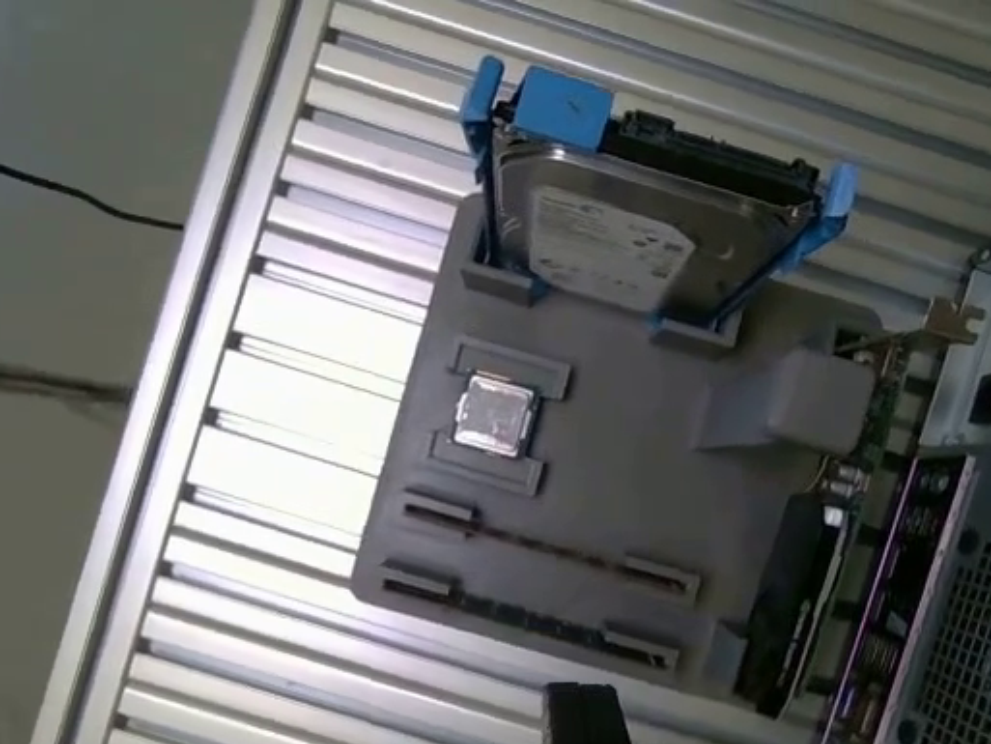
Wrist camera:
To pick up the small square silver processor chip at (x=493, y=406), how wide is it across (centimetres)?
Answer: Roughly 3.4cm.
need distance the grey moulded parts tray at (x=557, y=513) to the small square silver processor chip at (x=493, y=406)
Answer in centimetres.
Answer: Roughly 6.0cm.
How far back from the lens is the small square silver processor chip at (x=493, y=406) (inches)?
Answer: Roughly 14.0in.
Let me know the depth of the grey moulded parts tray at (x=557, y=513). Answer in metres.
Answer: Roughly 0.368m.
